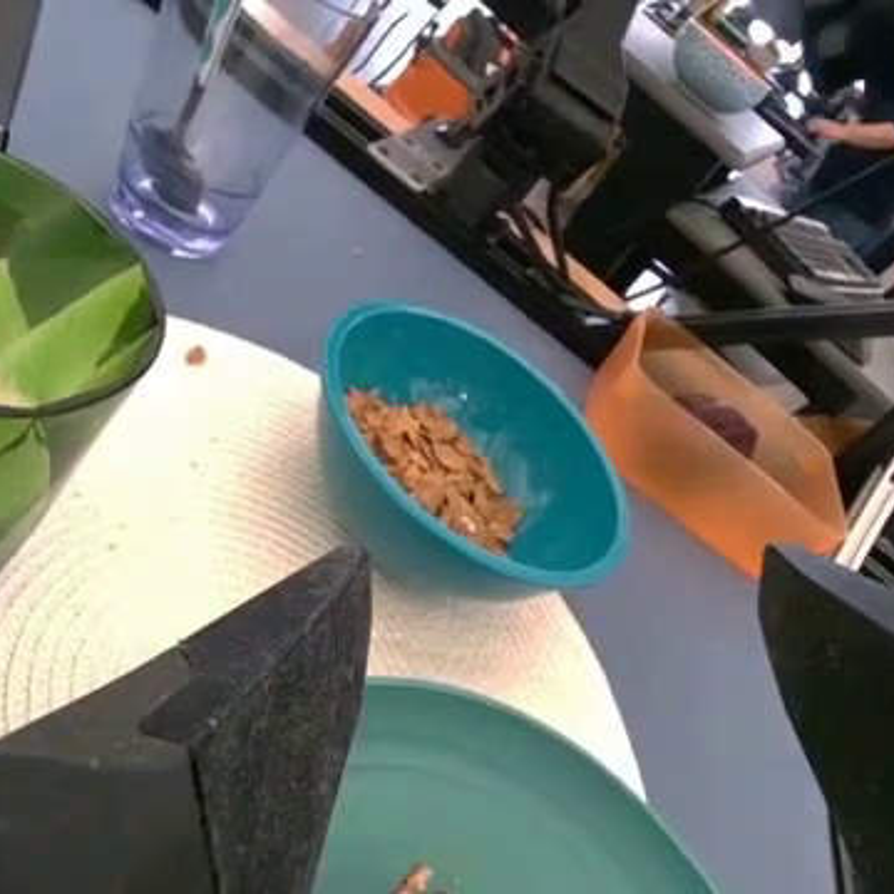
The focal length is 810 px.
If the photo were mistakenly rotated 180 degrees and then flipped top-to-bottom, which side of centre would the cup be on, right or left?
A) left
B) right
B) right
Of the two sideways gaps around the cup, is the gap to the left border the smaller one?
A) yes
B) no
A) yes
